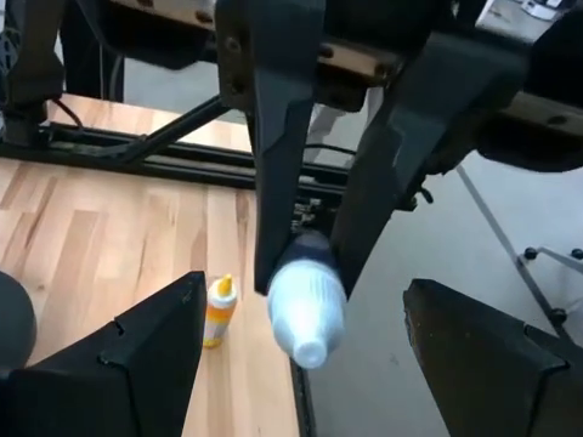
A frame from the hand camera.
Q1. Along the viewing direction, how far away is the spot at pixel (281, 227)? [inches] Round it. Reply in plain English.
A1. From the look of it, the spot at pixel (281, 227) is 4in from the camera.

Q2. How far back from the lens is the spot at pixel (456, 101)? [inches] Round it. Reply in plain English.
A2. The distance between the lens and the spot at pixel (456, 101) is 4in.

Q3. Work out whether the spot at pixel (519, 225) or the spot at pixel (581, 189) is the more distant one. Reply in plain English.
A3. Comparing how far the spot at pixel (519, 225) and the spot at pixel (581, 189) are from the camera, the farther is the spot at pixel (581, 189).

Q4. What's the depth of the spot at pixel (380, 46) in this frame? [inches] Round it. Reply in plain English.
A4. The depth of the spot at pixel (380, 46) is 5in.

